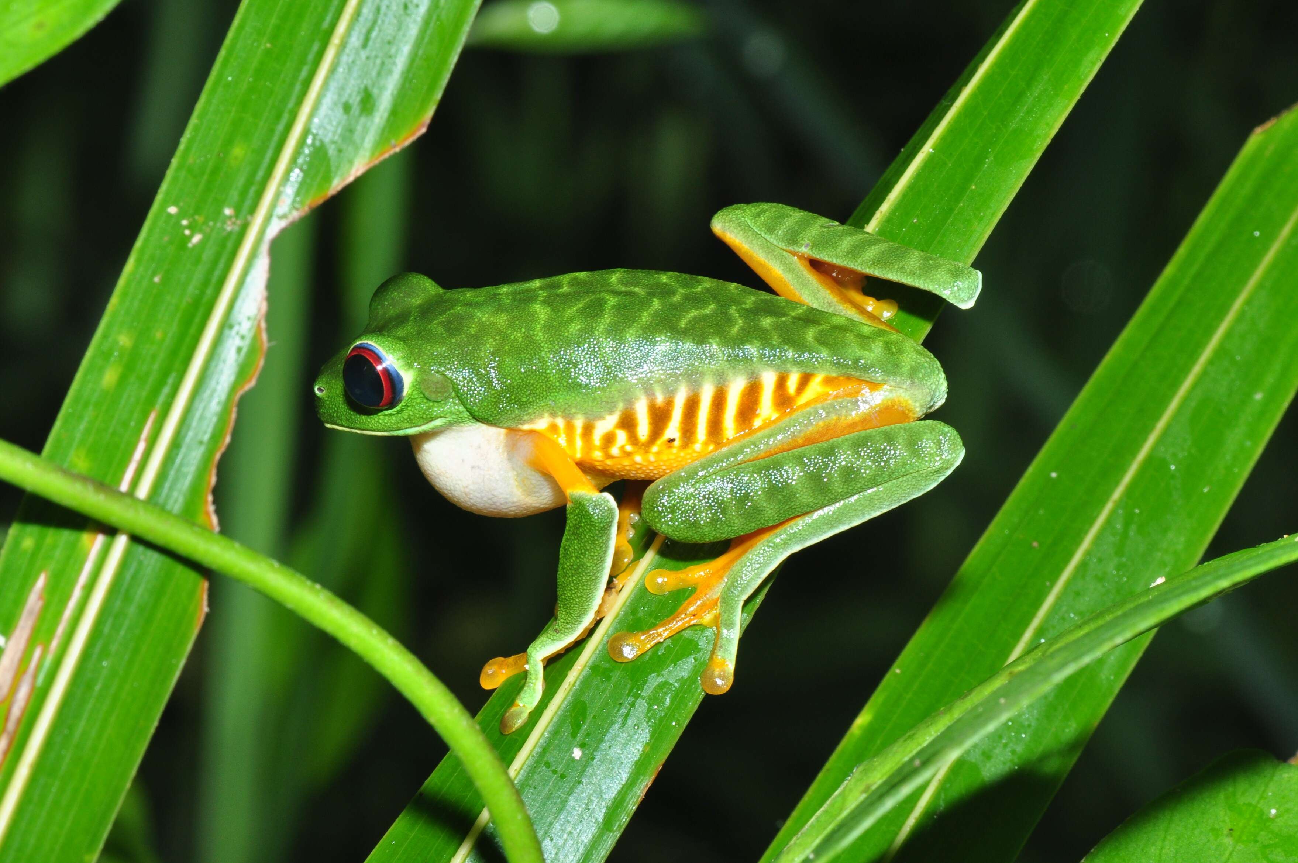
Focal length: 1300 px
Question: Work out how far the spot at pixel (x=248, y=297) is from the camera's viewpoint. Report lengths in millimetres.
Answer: Roughly 91 mm from the viewpoint.

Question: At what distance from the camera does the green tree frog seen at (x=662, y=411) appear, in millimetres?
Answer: Around 101 mm.

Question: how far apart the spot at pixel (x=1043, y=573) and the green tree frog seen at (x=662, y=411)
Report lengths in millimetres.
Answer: Roughly 31 mm.

